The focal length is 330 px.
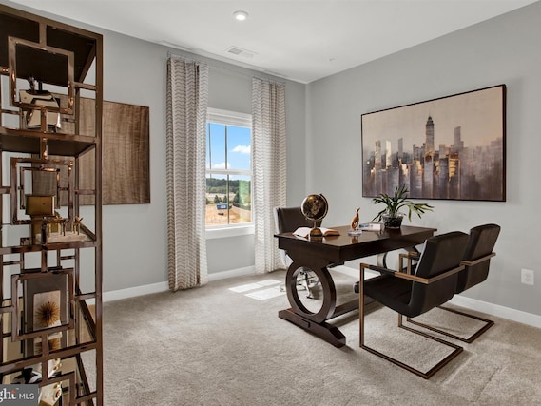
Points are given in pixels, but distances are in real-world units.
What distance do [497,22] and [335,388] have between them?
3387 millimetres

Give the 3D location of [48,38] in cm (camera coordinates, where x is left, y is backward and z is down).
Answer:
(81, -122, -60)

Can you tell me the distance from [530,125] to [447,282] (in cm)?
170

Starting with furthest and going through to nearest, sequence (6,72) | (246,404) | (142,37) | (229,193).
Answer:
(229,193) → (142,37) → (246,404) → (6,72)

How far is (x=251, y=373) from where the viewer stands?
2.11 m

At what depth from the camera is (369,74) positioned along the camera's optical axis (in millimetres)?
4102

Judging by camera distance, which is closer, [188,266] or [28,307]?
[28,307]

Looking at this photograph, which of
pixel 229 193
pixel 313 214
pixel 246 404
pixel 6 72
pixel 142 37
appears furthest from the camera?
pixel 229 193

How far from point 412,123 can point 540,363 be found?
2.45m

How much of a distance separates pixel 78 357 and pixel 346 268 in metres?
3.53

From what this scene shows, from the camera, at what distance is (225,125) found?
432cm

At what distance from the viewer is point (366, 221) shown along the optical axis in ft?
13.7

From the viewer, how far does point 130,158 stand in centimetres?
350

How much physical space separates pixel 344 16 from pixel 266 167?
2.07m

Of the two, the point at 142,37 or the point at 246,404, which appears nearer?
the point at 246,404

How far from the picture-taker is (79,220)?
1.41m

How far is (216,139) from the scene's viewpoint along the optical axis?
14.0 ft

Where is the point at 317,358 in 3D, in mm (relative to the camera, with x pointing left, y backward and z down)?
(-323, -2262, 1075)

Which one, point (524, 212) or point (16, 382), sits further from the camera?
point (524, 212)

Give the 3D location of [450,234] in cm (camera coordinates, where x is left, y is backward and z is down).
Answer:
(-110, -200, 19)

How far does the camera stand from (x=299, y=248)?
104 inches

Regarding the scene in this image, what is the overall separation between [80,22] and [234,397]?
3544 millimetres

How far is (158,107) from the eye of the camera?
368 centimetres
